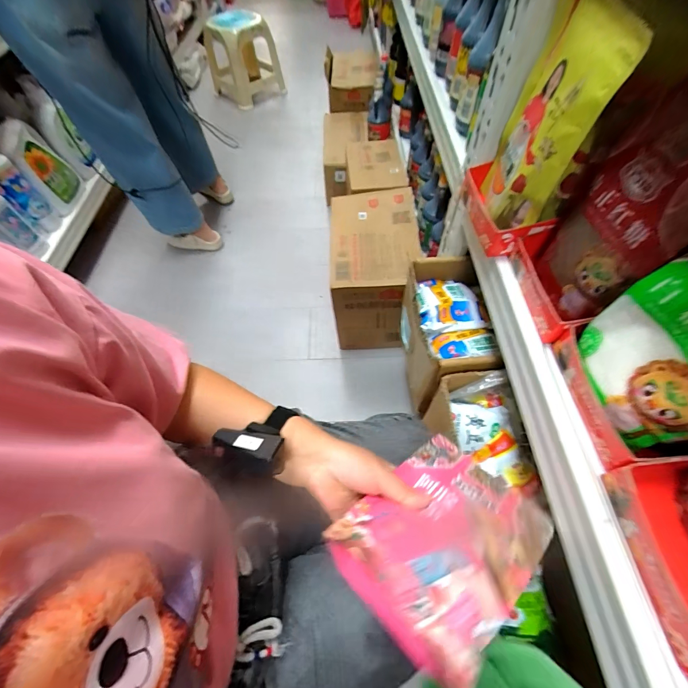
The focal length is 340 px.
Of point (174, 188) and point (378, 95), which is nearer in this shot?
point (174, 188)

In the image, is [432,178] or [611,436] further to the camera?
[432,178]

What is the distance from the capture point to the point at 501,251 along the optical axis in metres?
0.486

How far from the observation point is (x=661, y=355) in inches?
11.63

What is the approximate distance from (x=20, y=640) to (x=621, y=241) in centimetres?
49.6

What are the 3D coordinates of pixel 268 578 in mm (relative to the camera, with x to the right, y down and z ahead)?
(-80, 249, 359)

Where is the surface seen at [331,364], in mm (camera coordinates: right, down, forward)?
(-41, 66, 1070)

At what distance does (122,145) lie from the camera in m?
0.852

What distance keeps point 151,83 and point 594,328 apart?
3.730 ft

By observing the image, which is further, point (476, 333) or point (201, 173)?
point (201, 173)

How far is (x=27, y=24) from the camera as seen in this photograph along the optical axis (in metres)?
0.654

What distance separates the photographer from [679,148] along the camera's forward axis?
27.9 cm

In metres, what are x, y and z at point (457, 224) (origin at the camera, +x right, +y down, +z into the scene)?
(0.217, -0.228, 0.645)

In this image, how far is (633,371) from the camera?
31.5cm

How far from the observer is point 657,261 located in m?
0.304

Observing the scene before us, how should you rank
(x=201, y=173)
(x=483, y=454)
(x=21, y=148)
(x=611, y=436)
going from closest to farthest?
(x=611, y=436) → (x=483, y=454) → (x=21, y=148) → (x=201, y=173)

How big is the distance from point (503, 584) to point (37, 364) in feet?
1.217

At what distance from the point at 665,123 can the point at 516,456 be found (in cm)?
44.2

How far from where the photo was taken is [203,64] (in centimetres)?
204.1

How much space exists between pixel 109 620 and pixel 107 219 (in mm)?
1530

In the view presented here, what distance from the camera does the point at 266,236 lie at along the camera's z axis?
4.874ft

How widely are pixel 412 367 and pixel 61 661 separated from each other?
0.645 m

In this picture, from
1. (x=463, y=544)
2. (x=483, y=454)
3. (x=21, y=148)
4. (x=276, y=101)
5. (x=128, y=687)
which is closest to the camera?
(x=128, y=687)
